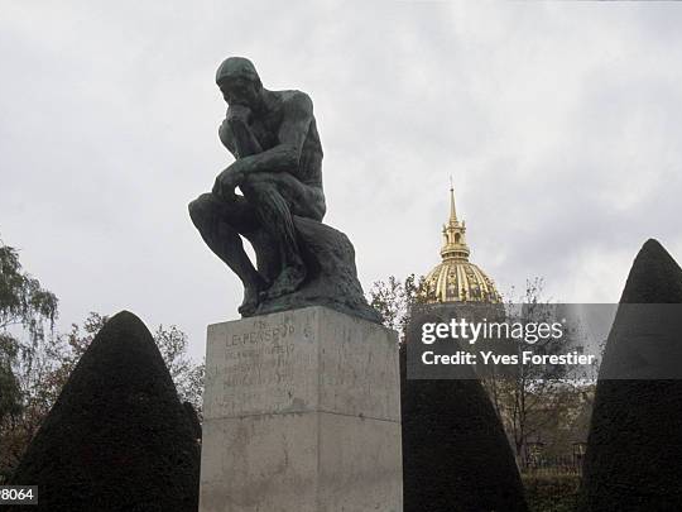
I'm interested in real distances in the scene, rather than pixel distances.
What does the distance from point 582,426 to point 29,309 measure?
2608cm

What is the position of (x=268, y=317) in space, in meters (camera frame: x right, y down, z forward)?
(-0.64, 0.55, 6.82)

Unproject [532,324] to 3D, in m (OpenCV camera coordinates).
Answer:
(8.90, 3.17, 35.98)

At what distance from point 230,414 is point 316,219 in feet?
7.06

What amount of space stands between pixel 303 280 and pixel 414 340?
11.1 meters

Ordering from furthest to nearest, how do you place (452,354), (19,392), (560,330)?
(560,330) > (19,392) > (452,354)

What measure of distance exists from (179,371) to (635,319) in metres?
30.2

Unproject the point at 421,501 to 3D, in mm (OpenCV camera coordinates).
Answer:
(1595, 4876, 15375)

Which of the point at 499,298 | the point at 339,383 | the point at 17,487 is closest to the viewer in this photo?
the point at 339,383

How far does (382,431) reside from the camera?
6.96 meters

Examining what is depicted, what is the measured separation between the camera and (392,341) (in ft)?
24.6

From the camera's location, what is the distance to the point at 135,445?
14349 millimetres

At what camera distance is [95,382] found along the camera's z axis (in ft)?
48.2

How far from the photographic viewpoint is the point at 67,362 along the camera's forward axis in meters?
35.7

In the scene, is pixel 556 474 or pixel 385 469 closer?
pixel 385 469

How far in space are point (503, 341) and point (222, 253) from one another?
3019 centimetres

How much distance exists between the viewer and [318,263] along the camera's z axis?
732cm

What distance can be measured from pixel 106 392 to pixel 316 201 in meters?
8.60

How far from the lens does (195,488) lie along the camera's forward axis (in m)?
14.8

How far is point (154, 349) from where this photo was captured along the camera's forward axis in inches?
621

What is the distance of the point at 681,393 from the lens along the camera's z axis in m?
14.1

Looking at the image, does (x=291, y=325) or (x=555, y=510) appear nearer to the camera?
(x=291, y=325)

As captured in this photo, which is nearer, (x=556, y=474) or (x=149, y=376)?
(x=149, y=376)
